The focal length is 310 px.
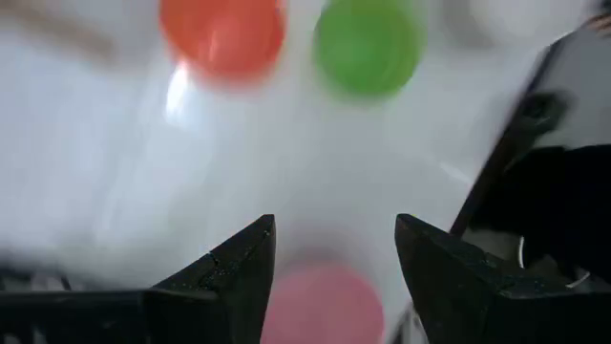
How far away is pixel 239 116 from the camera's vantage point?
35.2cm

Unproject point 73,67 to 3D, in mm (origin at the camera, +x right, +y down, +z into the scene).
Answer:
(-239, -110, 310)

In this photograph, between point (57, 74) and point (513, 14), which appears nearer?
point (57, 74)

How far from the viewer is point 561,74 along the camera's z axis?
16.02 inches

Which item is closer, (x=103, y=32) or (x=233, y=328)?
(x=233, y=328)

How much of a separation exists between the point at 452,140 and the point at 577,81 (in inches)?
7.68

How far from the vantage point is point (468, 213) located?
0.43 meters

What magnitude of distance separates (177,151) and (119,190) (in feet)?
0.26

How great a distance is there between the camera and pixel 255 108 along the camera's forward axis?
353mm

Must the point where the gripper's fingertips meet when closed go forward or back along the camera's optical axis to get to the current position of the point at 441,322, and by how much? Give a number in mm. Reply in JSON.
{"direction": "back", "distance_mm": 32}

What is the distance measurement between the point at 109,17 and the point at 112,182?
0.17 m

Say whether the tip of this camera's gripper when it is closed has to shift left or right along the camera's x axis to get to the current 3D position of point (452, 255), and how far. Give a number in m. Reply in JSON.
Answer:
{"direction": "right", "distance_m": 0.025}

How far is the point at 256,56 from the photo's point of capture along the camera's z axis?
31.7 centimetres

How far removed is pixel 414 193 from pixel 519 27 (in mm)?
244

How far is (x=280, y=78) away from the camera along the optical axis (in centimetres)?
35.0

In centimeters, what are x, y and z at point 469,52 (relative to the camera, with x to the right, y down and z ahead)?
(19.9, -15.2, 37.9)

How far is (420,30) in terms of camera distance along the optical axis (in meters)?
0.36

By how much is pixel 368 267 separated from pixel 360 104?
0.22 m

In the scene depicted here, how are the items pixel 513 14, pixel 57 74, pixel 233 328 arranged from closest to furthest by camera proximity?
pixel 233 328 → pixel 57 74 → pixel 513 14

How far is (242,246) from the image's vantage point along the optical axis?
0.08 m

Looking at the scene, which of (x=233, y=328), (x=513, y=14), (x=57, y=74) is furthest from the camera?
(x=513, y=14)

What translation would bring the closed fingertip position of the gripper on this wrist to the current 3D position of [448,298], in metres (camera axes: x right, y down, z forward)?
(0.024, 0.011, -0.035)

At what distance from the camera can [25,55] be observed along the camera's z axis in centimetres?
30.1

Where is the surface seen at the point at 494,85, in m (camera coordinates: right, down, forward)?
(0.239, -0.116, 0.394)

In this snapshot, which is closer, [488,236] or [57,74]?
[57,74]

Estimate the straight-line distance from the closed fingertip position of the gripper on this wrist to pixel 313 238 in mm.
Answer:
299

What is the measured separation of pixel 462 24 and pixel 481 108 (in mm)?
107
